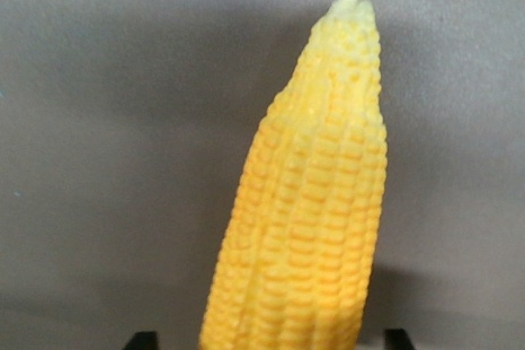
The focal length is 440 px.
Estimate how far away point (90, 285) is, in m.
0.166
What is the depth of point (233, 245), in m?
0.122
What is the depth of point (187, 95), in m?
0.144
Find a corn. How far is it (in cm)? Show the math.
Position in the image: (282, 318)
Edge pixels: (232, 214), (374, 247)
Size in the image = sqrt((374 - 232)^2 + (247 - 214)^2) = 146 px
Real size ≈ 4.1 cm
Distance = focal length * real size / size in the image = 440 * 4.1 / 146 = 12.4 cm
